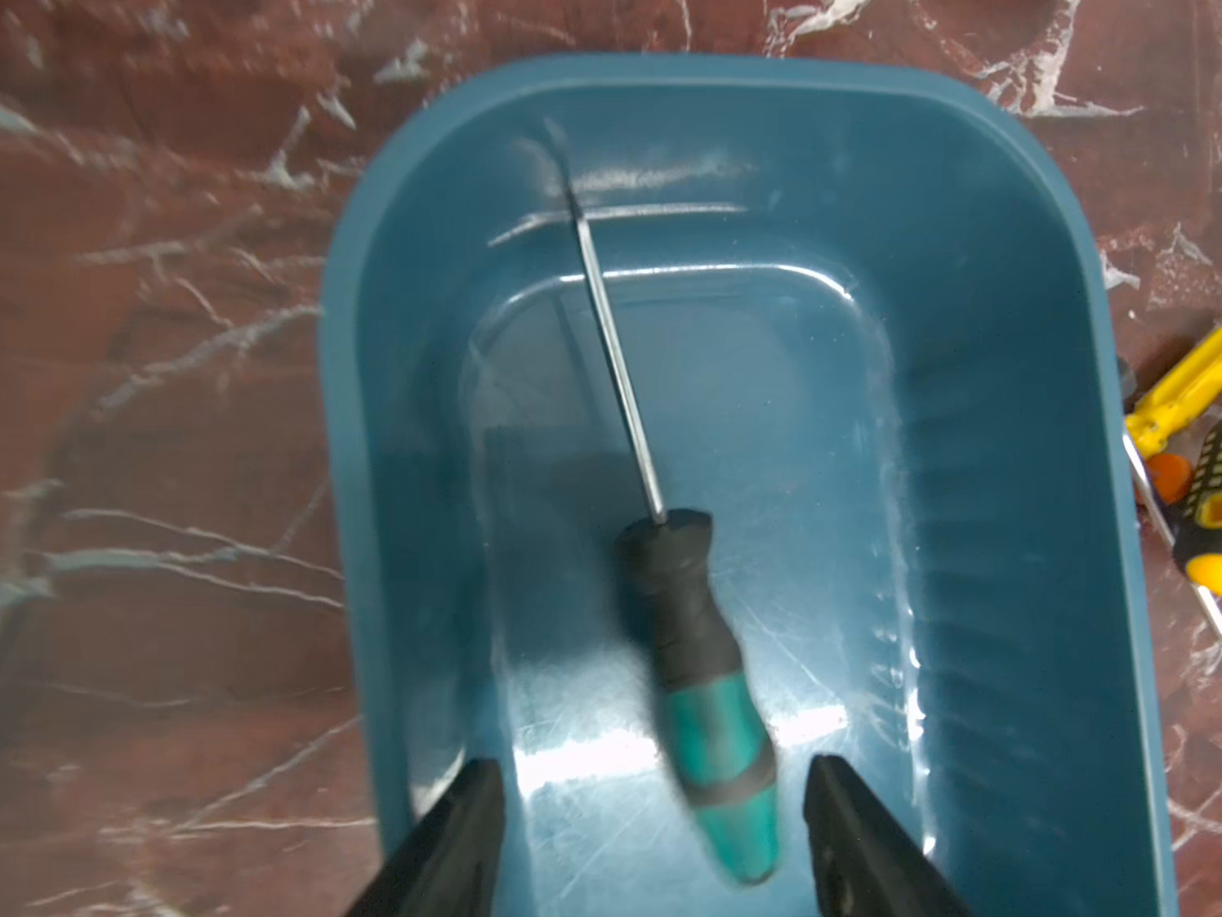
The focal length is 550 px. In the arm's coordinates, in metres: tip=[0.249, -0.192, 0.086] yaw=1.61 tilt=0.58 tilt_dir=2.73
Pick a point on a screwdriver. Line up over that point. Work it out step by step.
Screwdriver: pixel (682, 608)
Going straight down, the gripper lands at: (592, 668)
Offset right in the image ≈ 0.020 m
Offset up in the image ≈ 0.019 m
Image right, in the arm's axes = (cos(yaw), sin(yaw)) = (cos(1.61), sin(1.61)) = (-0.039, 0.999)
Image up, in the arm's axes = (-sin(yaw), cos(yaw)) = (-0.999, -0.039)
Move = offset right * image right + offset up * image up = 0.020 * (-0.039, 0.999) + 0.019 * (-0.999, -0.039) = (-0.020, 0.019) m
Goal = tip + move = (0.249, -0.192) + (-0.020, 0.019) = (0.229, -0.173) m
Distance to move = sqrt((-0.020)^2 + 0.019^2) = 0.028 m
Lined up before moving (within 0.02 m)? 0.028 >= 0.02, so no
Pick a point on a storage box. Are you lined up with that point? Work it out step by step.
Storage box: pixel (1015, 491)
Going straight down, the gripper lands at: (592, 668)
Offset right in the image ≈ 0.109 m
Offset up in the image ≈ 0.047 m
Image right, in the arm's axes = (cos(yaw), sin(yaw)) = (cos(1.61), sin(1.61)) = (-0.039, 0.999)
Image up, in the arm's axes = (-sin(yaw), cos(yaw)) = (-0.999, -0.039)
Move = offset right * image right + offset up * image up = 0.109 * (-0.039, 0.999) + 0.047 * (-0.999, -0.039) = (-0.051, 0.107) m
Goal = tip + move = (0.249, -0.192) + (-0.051, 0.107) = (0.198, -0.085) m
Distance to move = sqrt((-0.051)^2 + 0.107^2) = 0.119 m
Lined up (within 0.02 m)? 0.119 >= 0.02, so no
